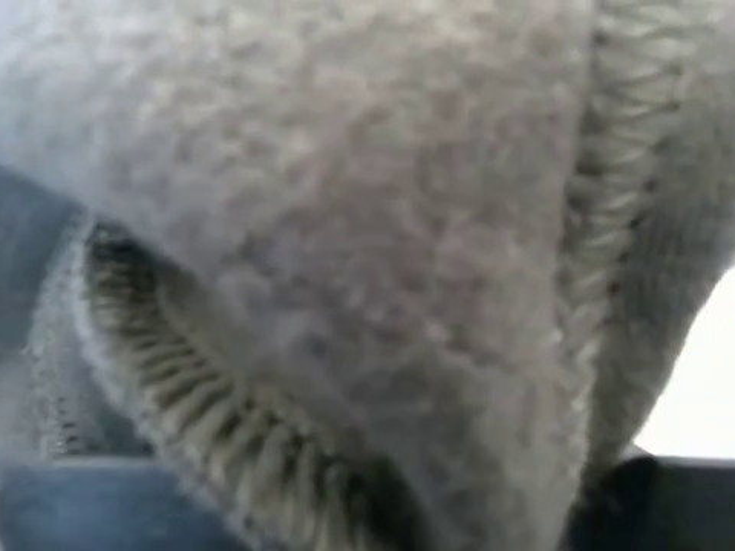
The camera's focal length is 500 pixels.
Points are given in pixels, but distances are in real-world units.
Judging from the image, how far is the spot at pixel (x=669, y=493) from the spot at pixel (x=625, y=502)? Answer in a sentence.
The actual distance between the spot at pixel (x=669, y=493) and the spot at pixel (x=625, y=502) is close to 0.8 centimeters.
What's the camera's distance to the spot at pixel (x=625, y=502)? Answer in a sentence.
The camera is separated from the spot at pixel (x=625, y=502) by 4.2 centimeters.
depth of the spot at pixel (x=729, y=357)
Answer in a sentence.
From where the picture was taken, the spot at pixel (x=729, y=357) is about 102.1 centimeters away.
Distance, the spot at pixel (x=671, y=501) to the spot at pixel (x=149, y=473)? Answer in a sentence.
As the crow flies, the spot at pixel (x=671, y=501) to the spot at pixel (x=149, y=473) is 3.8 centimeters.
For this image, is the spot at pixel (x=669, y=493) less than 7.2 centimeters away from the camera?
Yep.
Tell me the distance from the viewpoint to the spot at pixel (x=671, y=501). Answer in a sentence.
From the viewpoint of this photo, the spot at pixel (x=671, y=501) is 3.5 centimeters away.
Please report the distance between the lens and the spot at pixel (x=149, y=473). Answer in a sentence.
Looking through the camera, the spot at pixel (x=149, y=473) is about 3.6 centimeters away.
